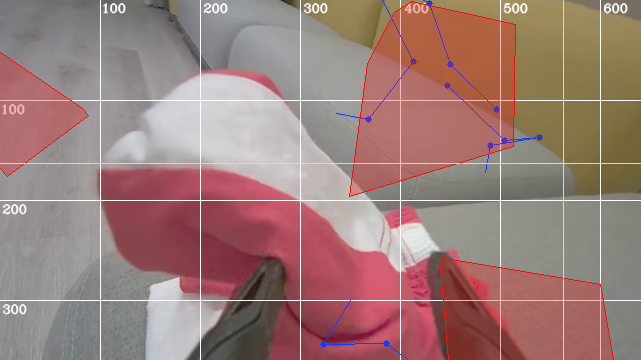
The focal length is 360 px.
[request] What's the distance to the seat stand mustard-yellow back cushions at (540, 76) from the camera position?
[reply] 97.2 centimeters.
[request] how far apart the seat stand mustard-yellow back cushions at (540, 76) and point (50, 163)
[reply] 136.4 centimeters.
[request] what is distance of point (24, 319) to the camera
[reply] 62.2 centimeters.
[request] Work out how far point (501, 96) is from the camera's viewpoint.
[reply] 107.9 centimeters.
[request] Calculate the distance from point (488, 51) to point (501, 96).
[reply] 15.9 centimeters.
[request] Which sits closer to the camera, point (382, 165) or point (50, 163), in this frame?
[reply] Point (382, 165).
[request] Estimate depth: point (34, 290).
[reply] 67.5 centimeters.
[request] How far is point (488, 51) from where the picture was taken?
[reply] 113.0 centimeters.
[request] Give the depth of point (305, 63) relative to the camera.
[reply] 103.8 centimeters.
